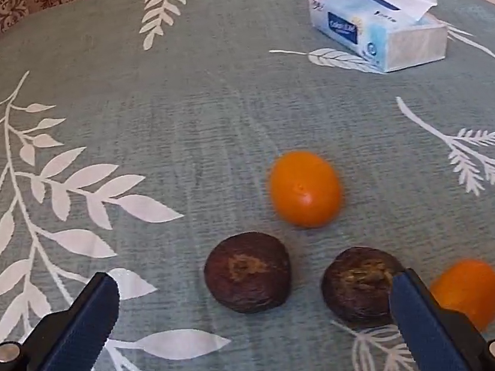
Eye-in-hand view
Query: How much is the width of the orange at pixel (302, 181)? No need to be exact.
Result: 39 mm.
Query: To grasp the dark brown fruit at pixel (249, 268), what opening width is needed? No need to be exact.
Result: 39 mm.
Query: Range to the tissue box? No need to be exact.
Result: 295 mm.
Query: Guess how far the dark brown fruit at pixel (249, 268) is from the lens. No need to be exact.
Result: 161 mm.
